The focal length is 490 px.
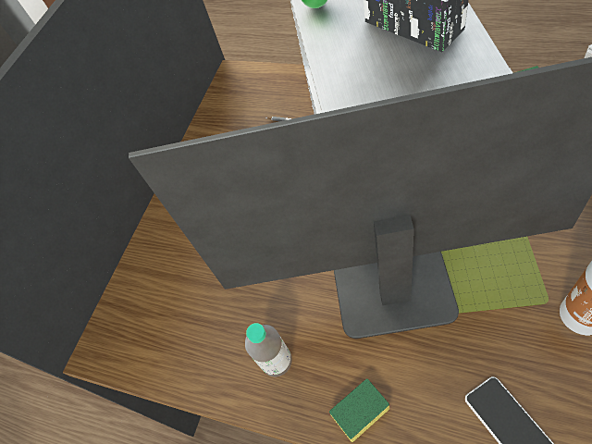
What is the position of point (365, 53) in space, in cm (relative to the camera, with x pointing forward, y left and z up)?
(76.6, -11.0, 26.5)

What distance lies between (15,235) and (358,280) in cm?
63.3

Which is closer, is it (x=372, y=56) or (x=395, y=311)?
(x=372, y=56)

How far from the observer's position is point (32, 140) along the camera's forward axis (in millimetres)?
849

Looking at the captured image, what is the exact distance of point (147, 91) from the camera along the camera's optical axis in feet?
3.707

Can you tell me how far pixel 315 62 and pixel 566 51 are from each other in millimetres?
1984

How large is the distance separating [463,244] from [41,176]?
0.753 m

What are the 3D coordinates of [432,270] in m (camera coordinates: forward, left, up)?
(0.964, -0.269, -0.096)

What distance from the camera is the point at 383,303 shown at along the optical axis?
938mm

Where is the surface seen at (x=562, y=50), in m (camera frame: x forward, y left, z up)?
(2.258, -1.234, 0.793)

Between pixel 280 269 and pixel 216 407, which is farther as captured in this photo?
pixel 216 407

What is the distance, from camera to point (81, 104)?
37.18 inches

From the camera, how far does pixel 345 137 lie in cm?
57.4

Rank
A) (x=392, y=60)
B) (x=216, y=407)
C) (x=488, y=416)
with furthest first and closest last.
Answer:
1. (x=216, y=407)
2. (x=488, y=416)
3. (x=392, y=60)

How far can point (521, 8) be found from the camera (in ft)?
8.055

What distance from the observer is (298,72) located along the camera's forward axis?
1.355m

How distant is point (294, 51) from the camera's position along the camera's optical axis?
2597 mm

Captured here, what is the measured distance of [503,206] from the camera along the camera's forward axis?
739 mm

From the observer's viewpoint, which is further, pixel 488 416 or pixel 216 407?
pixel 216 407

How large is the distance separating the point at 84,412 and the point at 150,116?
3.895 feet

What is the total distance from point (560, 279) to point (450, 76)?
47.1cm

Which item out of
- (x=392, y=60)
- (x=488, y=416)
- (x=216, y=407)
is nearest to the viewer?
(x=392, y=60)

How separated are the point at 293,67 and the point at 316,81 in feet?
2.147
